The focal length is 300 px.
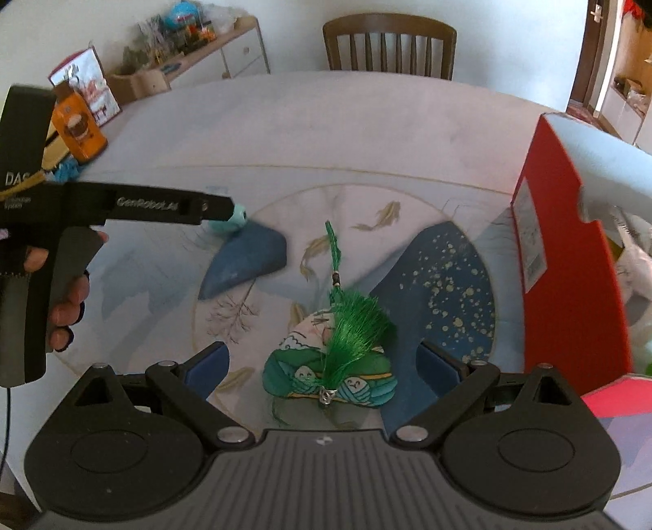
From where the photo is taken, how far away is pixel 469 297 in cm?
21.7

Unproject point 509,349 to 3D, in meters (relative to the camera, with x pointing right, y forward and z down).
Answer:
(0.138, 0.189, 0.057)

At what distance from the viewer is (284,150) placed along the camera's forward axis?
0.349 m

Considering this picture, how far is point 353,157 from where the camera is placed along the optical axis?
32.5cm

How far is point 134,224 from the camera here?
321 mm

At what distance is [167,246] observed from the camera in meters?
0.289

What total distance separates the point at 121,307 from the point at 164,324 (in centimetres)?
6.6

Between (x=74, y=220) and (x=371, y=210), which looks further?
(x=371, y=210)

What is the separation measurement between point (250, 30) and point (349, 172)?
103.5 cm

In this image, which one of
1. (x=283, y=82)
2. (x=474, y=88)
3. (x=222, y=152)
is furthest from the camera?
(x=283, y=82)

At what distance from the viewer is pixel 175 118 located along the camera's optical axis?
47.7cm

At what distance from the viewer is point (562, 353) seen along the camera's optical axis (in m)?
0.132

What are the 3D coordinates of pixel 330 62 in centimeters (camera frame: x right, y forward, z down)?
(2.8, 89.5, -74.1)

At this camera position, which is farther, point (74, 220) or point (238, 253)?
point (238, 253)

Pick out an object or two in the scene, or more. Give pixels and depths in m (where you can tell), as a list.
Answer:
- red open box [571,261]: 0.138 m
- orange drink carton [78,122]

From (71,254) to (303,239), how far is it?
0.190 meters

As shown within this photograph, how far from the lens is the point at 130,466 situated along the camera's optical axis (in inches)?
1.55

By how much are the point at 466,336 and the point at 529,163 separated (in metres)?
0.156
